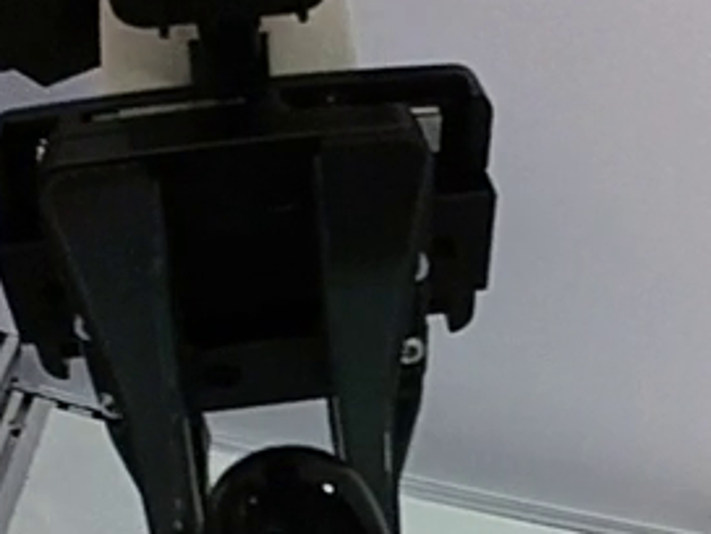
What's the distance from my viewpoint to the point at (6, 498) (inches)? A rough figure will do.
Roughly 23in.
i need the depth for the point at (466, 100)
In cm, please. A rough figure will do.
17cm.
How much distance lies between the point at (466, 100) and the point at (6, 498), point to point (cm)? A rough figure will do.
roughly 53cm
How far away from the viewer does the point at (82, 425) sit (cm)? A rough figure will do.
Looks like 66cm.
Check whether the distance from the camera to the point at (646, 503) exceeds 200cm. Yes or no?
No.
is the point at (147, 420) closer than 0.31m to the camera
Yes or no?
Yes.
